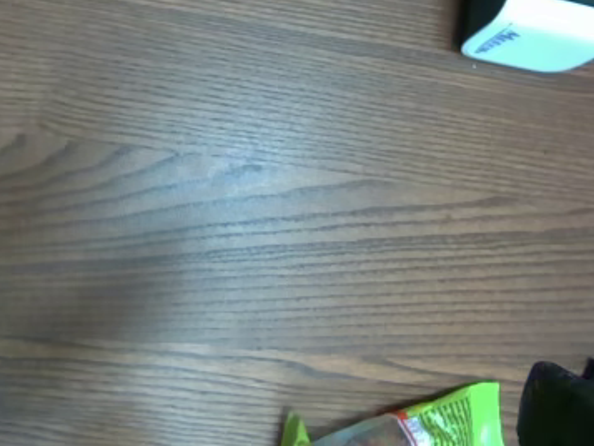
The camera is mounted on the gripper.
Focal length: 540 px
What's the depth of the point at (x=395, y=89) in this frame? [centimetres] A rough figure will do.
Roughly 38 cm from the viewpoint.
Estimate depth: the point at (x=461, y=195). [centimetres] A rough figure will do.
Maybe 40 cm.
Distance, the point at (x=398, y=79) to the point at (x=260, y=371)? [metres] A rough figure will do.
It comes to 0.22 m.
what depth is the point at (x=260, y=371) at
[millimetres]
355 mm, roughly.
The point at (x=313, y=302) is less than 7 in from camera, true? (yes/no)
No
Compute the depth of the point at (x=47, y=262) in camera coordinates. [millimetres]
It's about 311 mm away.
